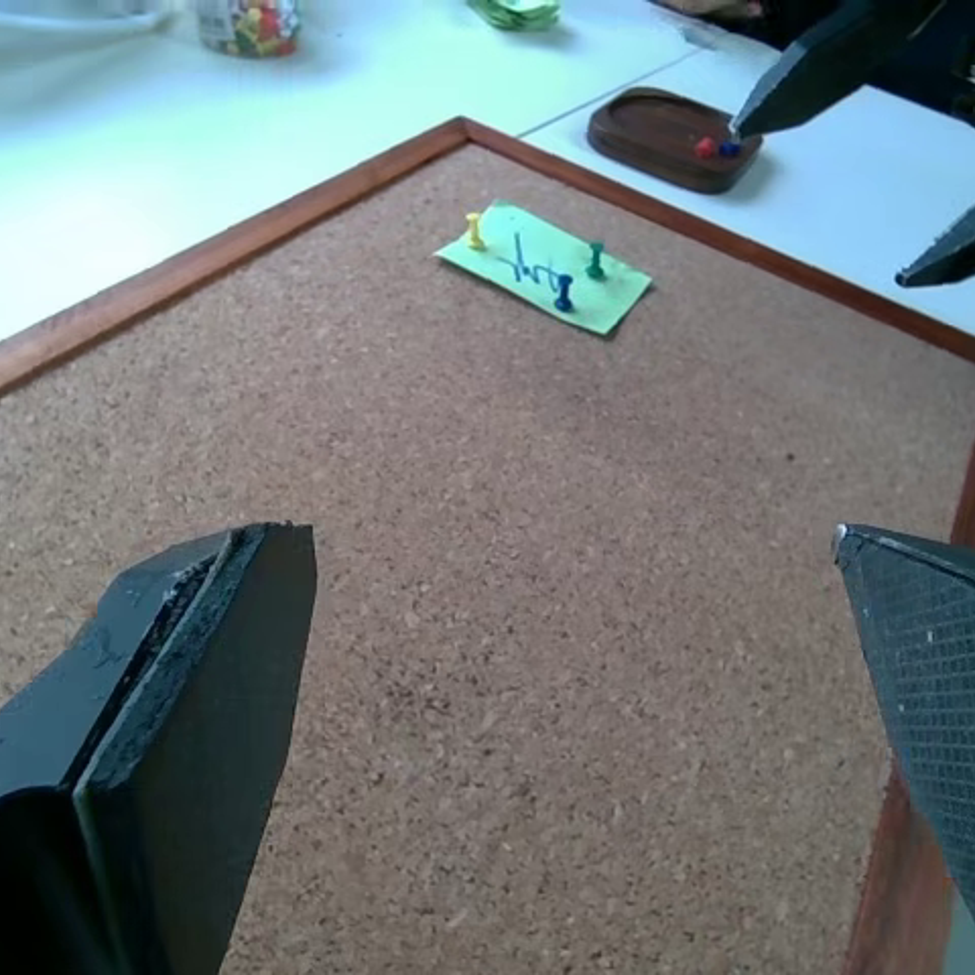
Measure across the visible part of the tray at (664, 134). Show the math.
True size: about 8.7 cm
Edge pixels: (599, 110), (749, 167)
Apparent size = sqrt((749 - 599)^2 + (167 - 110)^2) = 160 px
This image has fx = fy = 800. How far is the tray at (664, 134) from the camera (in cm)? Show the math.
Distance = focal length * true size / apparent size = 800 * 8.7 / 160 = 43.5 cm
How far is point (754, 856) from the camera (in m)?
0.18
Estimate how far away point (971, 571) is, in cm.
7.9
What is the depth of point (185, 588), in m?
0.07
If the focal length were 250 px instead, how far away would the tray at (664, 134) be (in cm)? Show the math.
Distance = focal length * true size / apparent size = 250 * 8.7 / 160 = 13.6 cm
